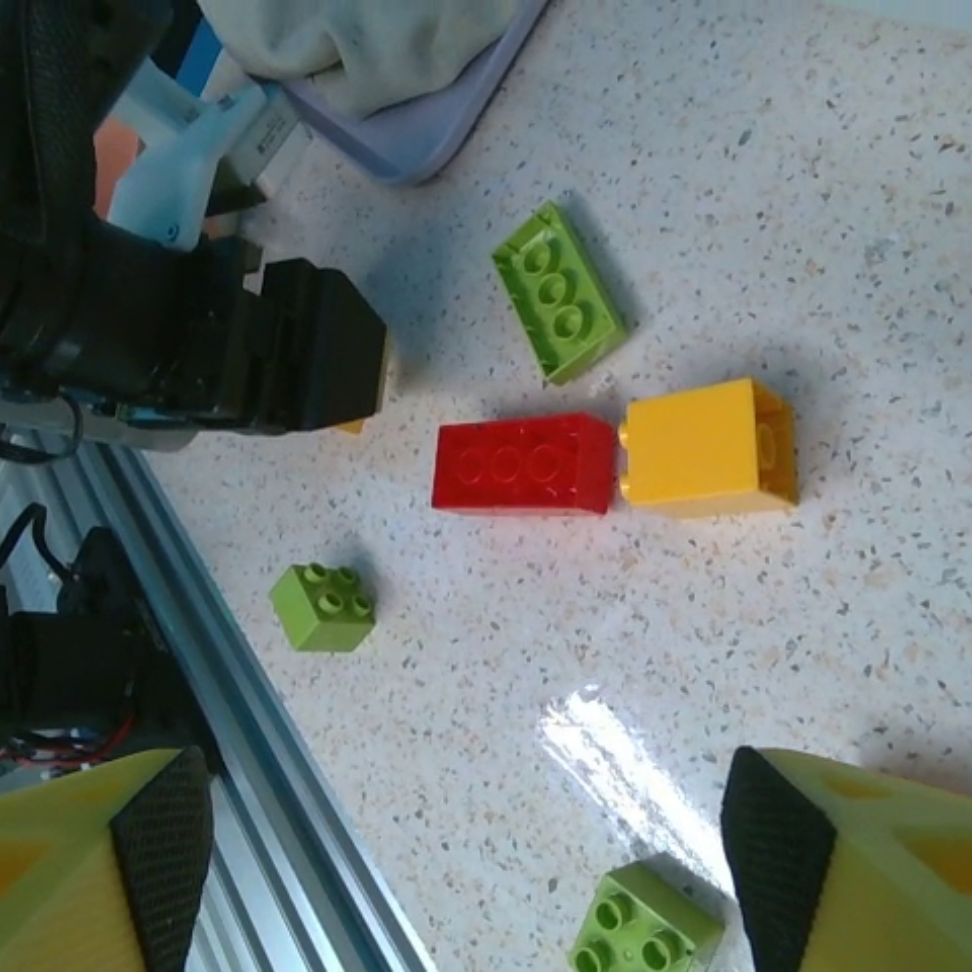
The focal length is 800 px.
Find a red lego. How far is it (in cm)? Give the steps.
Pixel: (523, 462)
Edge pixels: (524, 510), (526, 417)
Size in the image = √((526 - 524)² + (510 - 417)²) = 93 px
Actual size ≈ 3.2 cm
Depth = focal length × actual size / size in the image = 800 × 3.2 / 93 = 27.5 cm
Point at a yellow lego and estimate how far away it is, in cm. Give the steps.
Pixel: (709, 448)
Edge pixels: (625, 457), (792, 440)
Size in the image = √((792 - 625)² + (457 - 440)²) = 168 px
Actual size ≈ 4.8 cm
Depth = focal length × actual size / size in the image = 800 × 4.8 / 168 = 22.9 cm
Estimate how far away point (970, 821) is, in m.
0.070
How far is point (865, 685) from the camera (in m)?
0.212
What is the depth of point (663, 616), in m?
0.253
